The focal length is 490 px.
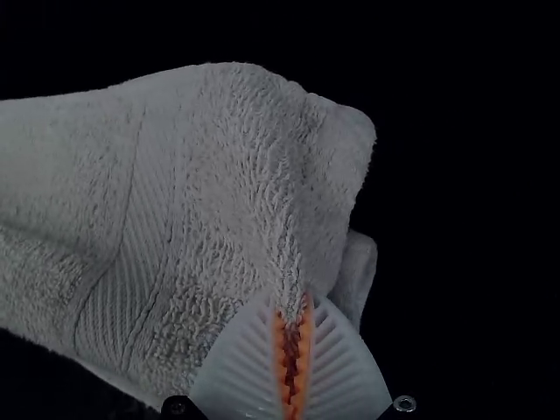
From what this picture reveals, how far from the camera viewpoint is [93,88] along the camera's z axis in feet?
0.73
